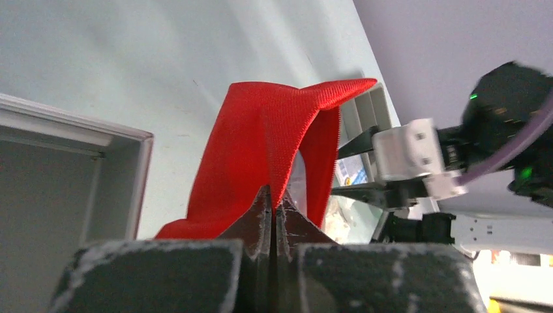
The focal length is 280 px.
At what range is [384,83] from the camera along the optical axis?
72.0 centimetres

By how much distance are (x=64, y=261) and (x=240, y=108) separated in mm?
214

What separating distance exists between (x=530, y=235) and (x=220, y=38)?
0.577 meters

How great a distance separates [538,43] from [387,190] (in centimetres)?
55.7

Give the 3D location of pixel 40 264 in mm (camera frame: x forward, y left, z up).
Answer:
(226, 193, -87)

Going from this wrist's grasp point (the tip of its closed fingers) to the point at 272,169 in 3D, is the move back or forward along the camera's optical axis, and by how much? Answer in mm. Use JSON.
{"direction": "back", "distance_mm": 29}

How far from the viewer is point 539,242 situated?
447 millimetres

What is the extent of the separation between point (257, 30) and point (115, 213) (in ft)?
1.084

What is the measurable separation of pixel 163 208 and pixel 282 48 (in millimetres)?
306

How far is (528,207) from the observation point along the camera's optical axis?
0.798 m

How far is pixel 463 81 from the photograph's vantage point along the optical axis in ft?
2.199

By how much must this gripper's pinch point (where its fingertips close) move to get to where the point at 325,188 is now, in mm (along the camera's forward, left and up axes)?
(51, -35, -3)

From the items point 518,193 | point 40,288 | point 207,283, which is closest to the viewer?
point 207,283

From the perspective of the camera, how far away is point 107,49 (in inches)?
10.79

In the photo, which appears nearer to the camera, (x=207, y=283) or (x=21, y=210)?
(x=207, y=283)

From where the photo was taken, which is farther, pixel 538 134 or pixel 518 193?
pixel 518 193

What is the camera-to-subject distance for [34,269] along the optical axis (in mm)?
223

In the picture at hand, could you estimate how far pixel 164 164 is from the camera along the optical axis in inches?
12.04

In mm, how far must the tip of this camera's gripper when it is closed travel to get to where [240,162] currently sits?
24

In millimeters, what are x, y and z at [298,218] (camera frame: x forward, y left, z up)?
(97, -7, -21)

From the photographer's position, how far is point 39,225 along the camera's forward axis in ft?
0.743

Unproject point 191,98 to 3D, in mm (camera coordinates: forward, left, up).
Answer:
(334, 104, 69)

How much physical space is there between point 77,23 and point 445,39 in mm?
694

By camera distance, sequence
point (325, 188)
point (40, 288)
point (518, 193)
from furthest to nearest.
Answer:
point (518, 193), point (40, 288), point (325, 188)

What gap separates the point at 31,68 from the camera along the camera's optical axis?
233 millimetres

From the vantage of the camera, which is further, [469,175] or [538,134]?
[469,175]

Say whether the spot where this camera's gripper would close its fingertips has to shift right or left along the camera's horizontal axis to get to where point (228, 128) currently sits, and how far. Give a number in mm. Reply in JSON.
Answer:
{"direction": "left", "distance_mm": 26}
